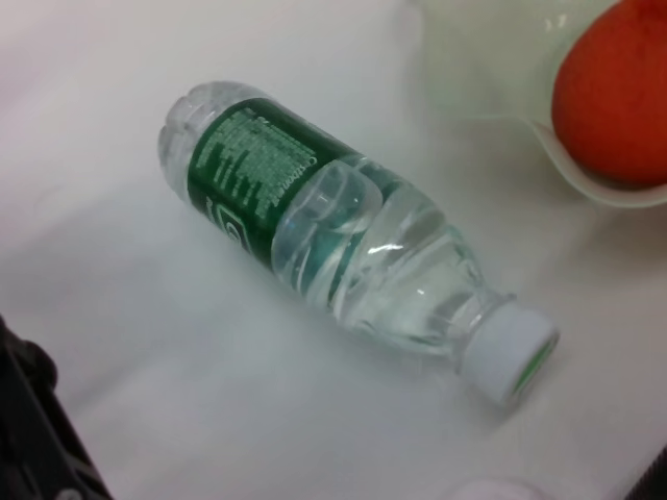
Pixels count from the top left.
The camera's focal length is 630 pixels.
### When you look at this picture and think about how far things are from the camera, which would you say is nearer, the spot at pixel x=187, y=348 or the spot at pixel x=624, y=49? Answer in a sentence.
The closer one is the spot at pixel x=624, y=49.

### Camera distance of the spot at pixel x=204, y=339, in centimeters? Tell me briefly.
Estimated at 26.9 cm.

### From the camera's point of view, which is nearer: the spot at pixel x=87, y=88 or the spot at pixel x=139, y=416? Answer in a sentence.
That would be the spot at pixel x=139, y=416.

